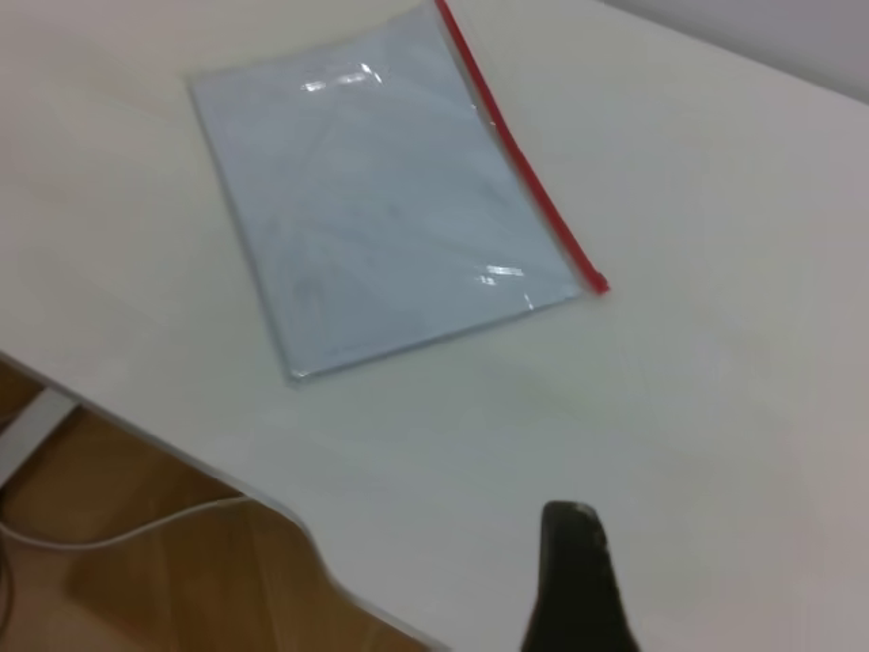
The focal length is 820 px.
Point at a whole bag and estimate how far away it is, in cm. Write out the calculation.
Location: (379, 204)
Edge pixels: (241, 237), (516, 147)
Size in pixels = sqrt((516 - 241)**2 + (237 - 147)**2) = 289 px
Actual size ~ 23.1 cm
Distance = focal length * actual size / size in pixels = 820 * 23.1 / 289 = 65.5 cm
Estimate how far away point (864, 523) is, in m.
0.512
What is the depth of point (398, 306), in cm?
57.8
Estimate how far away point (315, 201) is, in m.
0.625
